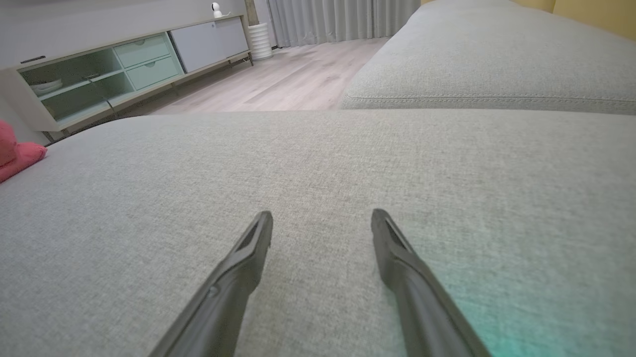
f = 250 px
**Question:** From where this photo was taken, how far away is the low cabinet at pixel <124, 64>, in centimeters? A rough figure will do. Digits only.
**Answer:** 162

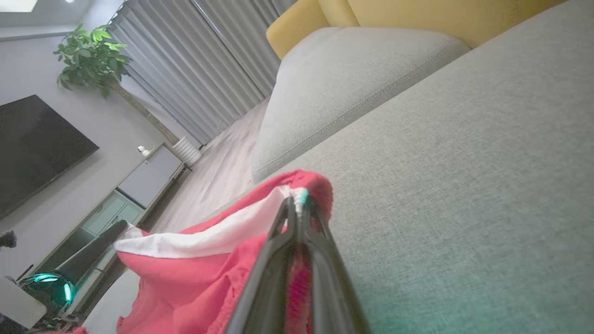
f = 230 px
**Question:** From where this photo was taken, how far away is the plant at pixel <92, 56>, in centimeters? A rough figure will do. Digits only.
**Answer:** 240

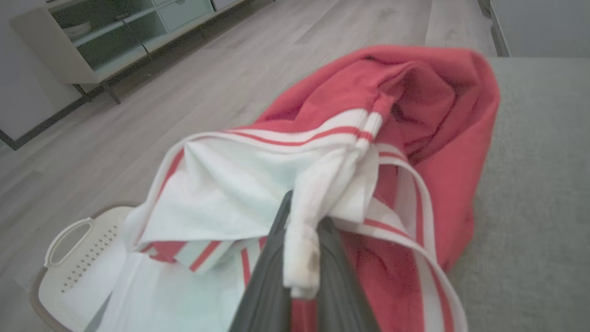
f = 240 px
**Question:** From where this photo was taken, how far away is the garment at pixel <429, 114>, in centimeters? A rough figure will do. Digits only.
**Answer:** 11

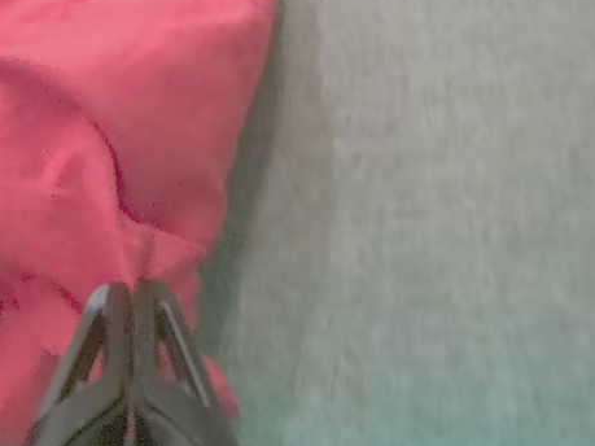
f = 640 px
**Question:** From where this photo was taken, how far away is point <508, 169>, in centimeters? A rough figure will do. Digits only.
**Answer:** 15

